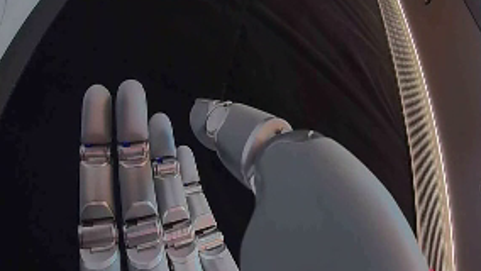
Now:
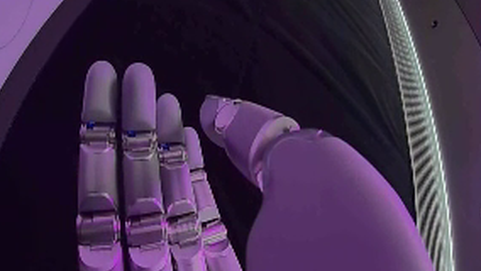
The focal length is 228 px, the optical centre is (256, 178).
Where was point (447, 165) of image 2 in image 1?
[445, 142]
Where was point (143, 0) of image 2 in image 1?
out of view
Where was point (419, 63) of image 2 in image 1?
[413, 41]
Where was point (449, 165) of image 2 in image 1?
[446, 142]
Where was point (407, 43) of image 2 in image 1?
[400, 20]
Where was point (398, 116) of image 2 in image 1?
[394, 94]
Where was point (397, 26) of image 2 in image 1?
[390, 4]
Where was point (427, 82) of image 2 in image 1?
[422, 59]
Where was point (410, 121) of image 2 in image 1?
[406, 100]
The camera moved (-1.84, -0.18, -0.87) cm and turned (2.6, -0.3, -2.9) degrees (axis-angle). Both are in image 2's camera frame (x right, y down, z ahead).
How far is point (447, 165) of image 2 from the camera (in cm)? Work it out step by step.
Match in image 1: (445, 142)
Lens distortion: too large to triangulate
Depth by eye ≈ 111.5 cm
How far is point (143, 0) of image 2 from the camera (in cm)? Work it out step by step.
Match in image 1: out of view, so can't triangulate
Depth by eye ≈ 59.1 cm
